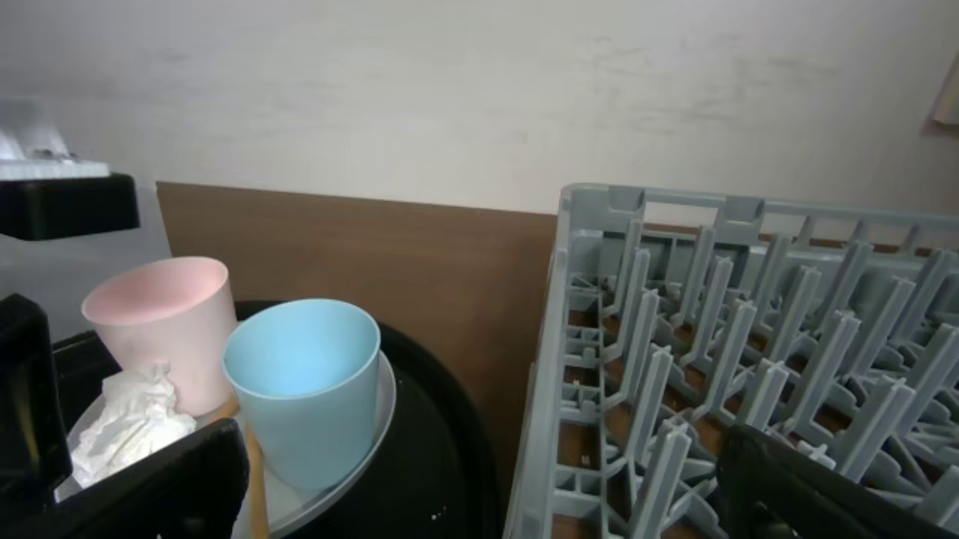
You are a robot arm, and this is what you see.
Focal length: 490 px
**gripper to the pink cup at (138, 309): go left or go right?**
The side of the gripper that the pink cup at (138, 309) is on is the left.

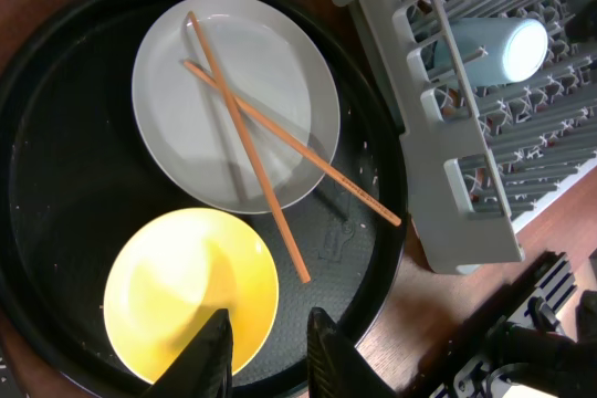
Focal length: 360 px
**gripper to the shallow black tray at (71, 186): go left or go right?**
The side of the gripper that the shallow black tray at (71, 186) is on is the left.

